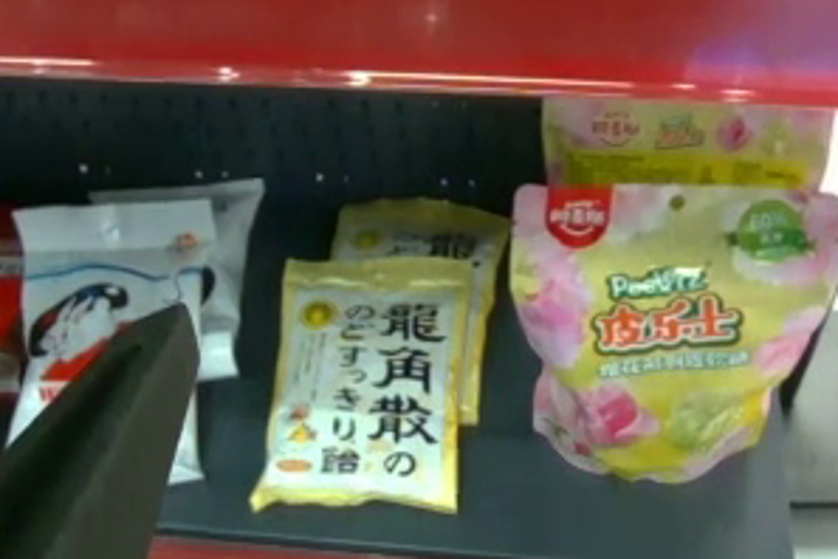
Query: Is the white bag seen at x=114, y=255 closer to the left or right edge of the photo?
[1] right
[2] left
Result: 2
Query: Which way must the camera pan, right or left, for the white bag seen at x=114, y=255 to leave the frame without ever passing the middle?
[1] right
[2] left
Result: 1
